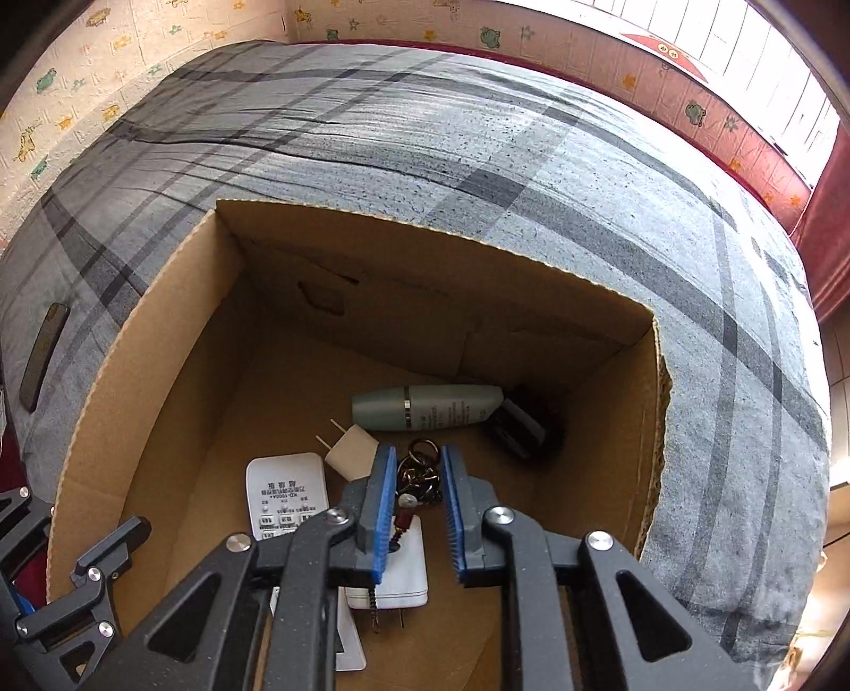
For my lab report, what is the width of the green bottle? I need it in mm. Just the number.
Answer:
25
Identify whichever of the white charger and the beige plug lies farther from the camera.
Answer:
beige plug
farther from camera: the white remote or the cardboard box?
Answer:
white remote
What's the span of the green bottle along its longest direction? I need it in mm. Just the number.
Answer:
83
